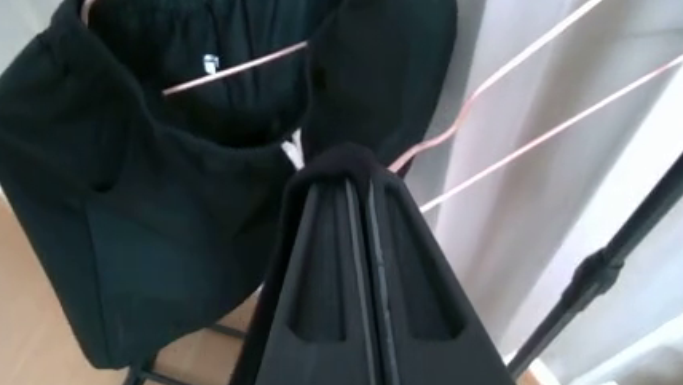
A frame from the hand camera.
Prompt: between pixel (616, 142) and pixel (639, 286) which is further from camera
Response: pixel (639, 286)

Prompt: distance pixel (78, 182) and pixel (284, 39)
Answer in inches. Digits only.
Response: 8.8

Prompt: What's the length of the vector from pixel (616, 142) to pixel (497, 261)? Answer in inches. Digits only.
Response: 15.5

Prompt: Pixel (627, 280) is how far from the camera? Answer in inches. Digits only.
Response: 35.7

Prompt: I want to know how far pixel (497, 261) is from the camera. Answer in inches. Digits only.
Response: 38.4

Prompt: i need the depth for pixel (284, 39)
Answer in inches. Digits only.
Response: 18.9

